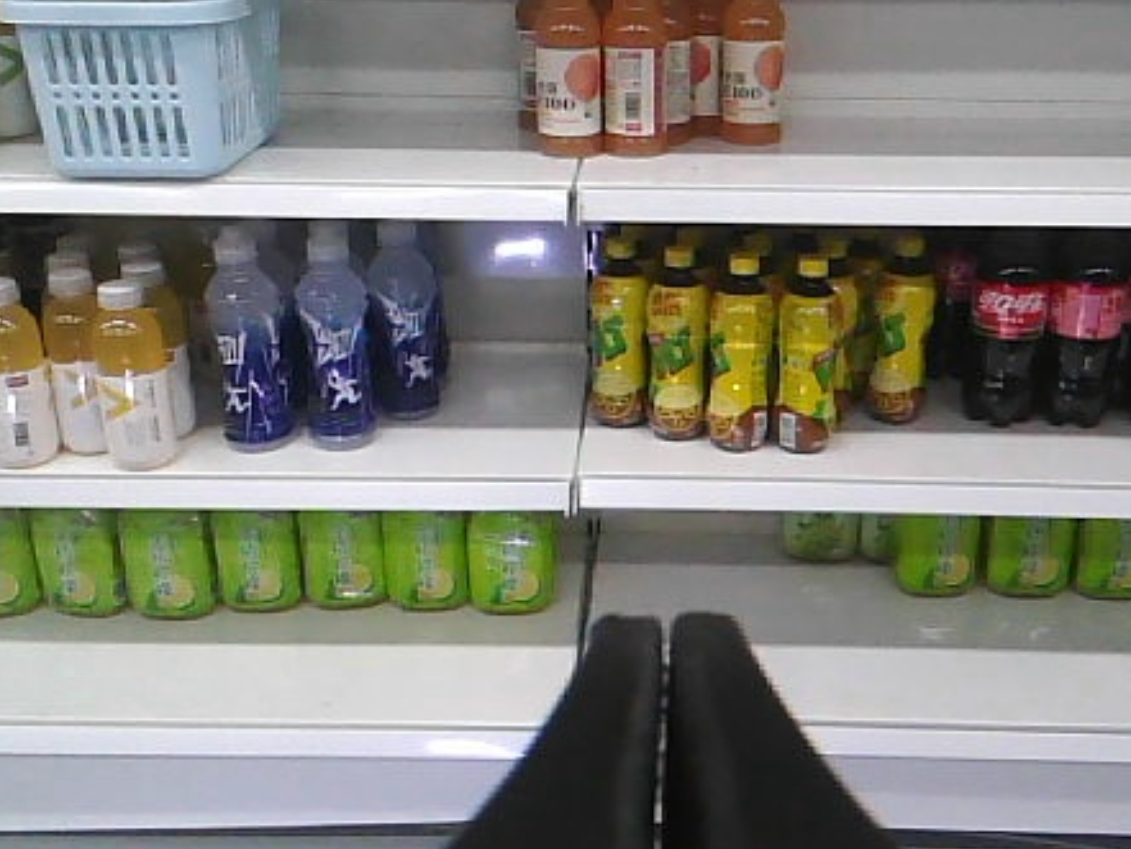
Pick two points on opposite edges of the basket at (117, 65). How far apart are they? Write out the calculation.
Physical span ≈ 23.6 cm
Opposite edges: (24, 65), (278, 65)
Span in pixels = 278 - 24 = 254 px
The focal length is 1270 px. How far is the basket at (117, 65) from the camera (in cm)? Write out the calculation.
Distance = focal length × physical span / span in pixels = 1270 × 23.6 / 254 = 118.0 cm
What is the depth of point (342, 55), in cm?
144.8
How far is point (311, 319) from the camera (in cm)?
127.1
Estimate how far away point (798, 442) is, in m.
1.31
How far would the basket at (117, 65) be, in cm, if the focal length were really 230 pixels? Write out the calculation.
Distance = focal length × physical span / span in pixels = 230 × 23.6 / 254 = 21.4 cm
